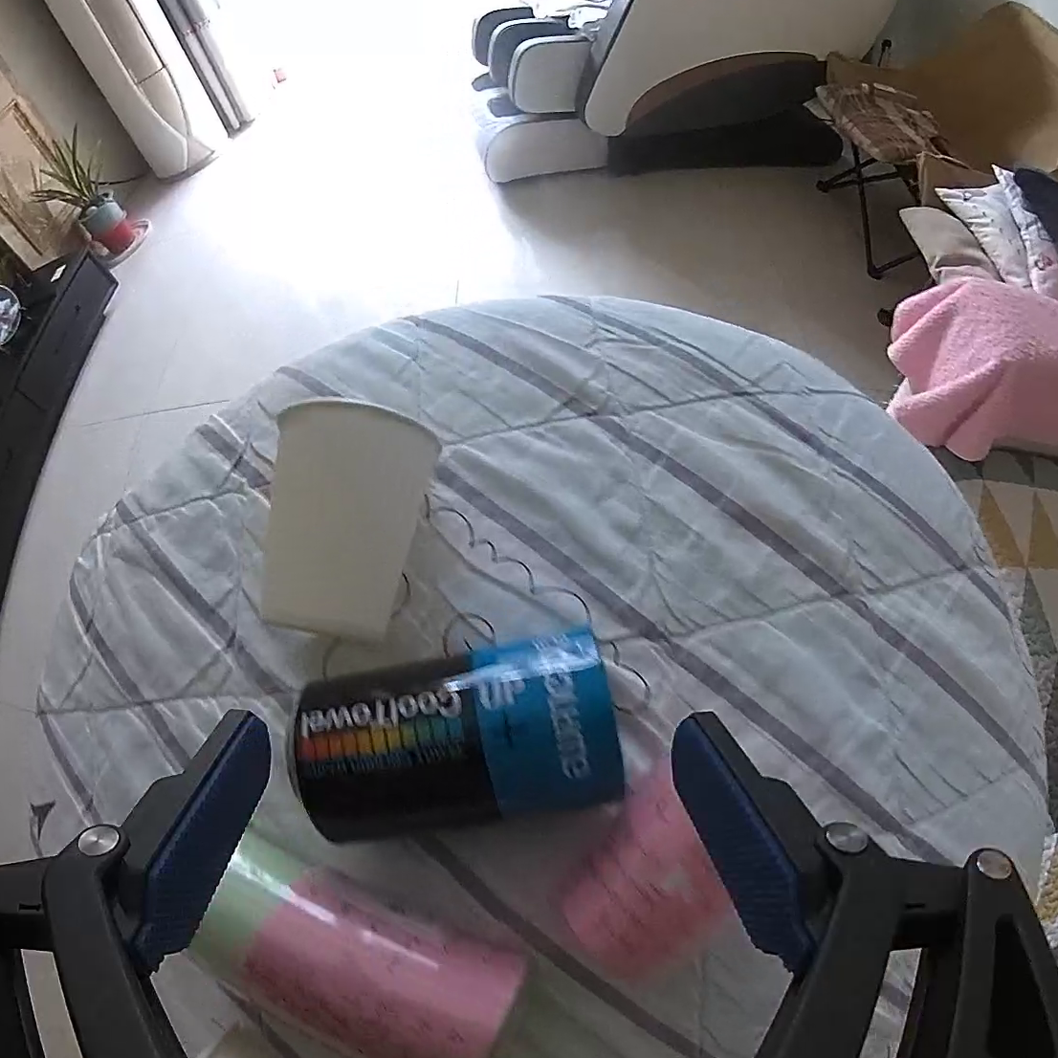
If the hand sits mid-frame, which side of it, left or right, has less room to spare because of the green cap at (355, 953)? left
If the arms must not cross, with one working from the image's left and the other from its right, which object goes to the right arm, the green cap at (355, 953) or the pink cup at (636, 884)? the pink cup
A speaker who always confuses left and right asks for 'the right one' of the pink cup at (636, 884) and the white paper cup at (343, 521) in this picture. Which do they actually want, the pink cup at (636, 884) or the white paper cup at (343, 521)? the white paper cup
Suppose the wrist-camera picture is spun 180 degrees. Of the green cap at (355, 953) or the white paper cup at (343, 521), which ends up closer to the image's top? the green cap
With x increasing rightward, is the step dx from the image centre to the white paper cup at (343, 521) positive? no
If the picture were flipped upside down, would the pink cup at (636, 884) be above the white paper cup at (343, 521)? yes
